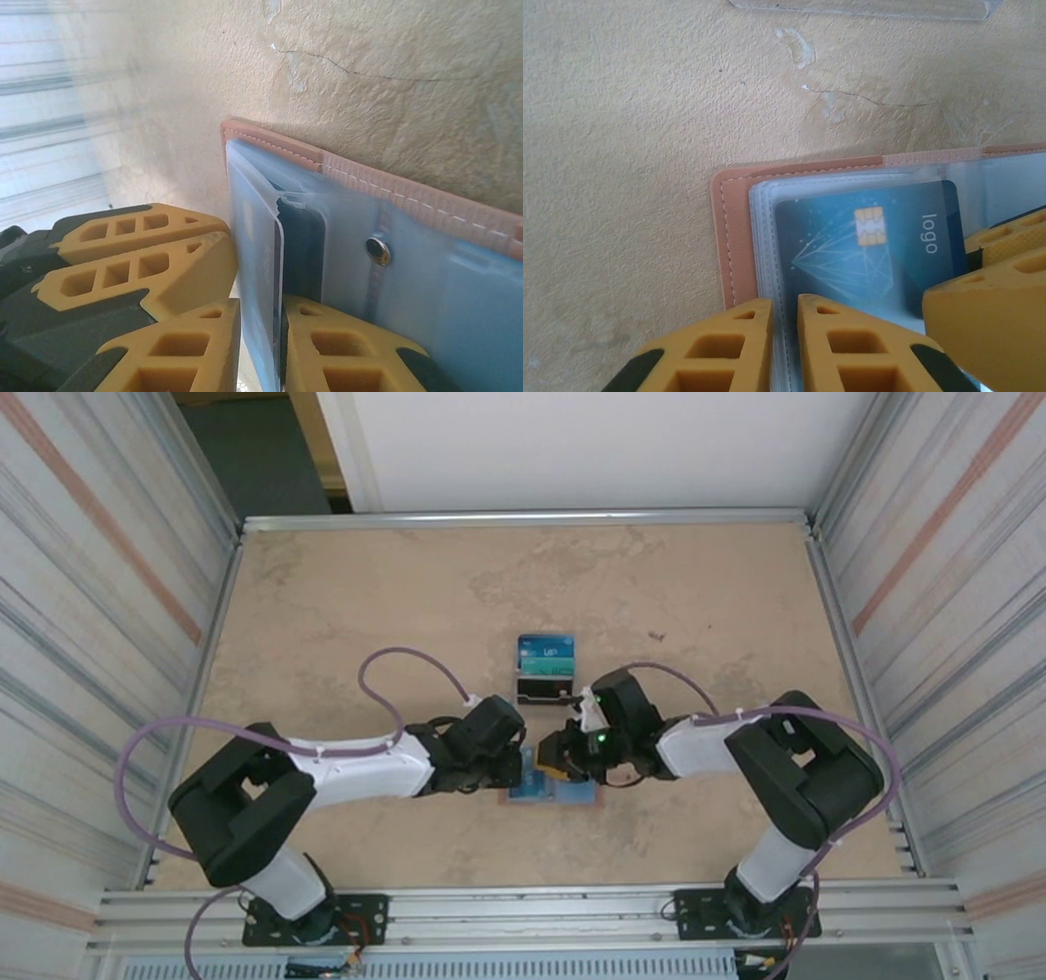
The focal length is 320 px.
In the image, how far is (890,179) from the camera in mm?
103

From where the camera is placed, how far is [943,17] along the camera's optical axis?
12.1cm

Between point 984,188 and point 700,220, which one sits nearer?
point 700,220

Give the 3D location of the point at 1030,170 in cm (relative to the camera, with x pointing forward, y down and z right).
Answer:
(13.1, -1.0, 10.4)

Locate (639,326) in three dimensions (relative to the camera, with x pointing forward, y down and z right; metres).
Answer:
(0.092, 0.039, -0.041)

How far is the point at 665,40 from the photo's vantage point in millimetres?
91

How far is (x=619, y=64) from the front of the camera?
0.088m

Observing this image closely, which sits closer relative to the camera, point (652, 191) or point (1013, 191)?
point (652, 191)

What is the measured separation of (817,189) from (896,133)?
0.043 m

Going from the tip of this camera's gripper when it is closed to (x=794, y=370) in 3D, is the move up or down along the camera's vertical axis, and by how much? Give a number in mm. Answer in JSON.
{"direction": "down", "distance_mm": 18}

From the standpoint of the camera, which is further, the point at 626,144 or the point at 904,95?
the point at 904,95

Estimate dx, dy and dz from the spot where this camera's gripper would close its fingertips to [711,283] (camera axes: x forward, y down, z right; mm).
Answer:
(4, -7, -22)

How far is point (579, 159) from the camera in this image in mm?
86

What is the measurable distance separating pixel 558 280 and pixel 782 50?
94mm

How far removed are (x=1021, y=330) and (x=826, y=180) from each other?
0.190 feet

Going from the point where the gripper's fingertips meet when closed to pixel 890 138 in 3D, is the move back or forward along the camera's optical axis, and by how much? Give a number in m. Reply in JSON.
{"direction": "forward", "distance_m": 0.022}

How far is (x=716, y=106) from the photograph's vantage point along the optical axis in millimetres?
96

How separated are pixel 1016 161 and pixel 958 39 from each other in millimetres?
55

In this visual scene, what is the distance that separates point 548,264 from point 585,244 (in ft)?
0.034

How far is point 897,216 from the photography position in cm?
9.8

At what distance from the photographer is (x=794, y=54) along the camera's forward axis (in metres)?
0.103

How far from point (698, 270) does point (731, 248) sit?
0.039 feet

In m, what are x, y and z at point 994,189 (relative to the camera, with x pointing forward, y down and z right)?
(0.124, -0.002, 0.084)

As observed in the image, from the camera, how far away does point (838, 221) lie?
95 millimetres

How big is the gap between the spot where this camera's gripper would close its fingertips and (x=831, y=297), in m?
0.015
